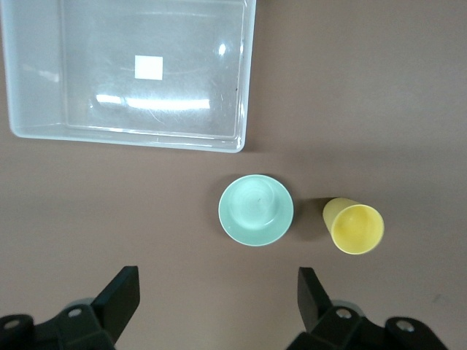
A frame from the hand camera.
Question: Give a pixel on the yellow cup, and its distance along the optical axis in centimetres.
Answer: 354,225, 48 cm

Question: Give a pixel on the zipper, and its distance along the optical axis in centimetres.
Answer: I don't see the zipper anywhere in the frame.

